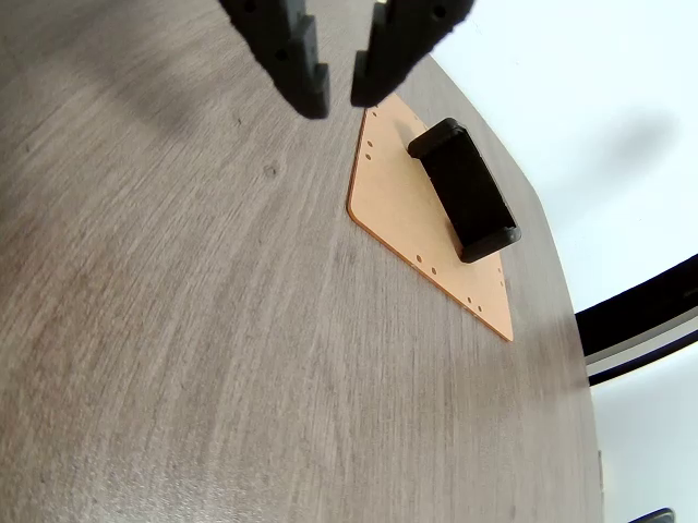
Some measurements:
Estimate the distance from the camera to the surface at <510, 234>. In cm, please. 30 centimeters
Estimate the distance from the camera to the surface at <454, 213>. In cm, please. 32 centimeters
Estimate the distance from the camera to the surface at <428, 166>. In cm, please. 33 centimeters
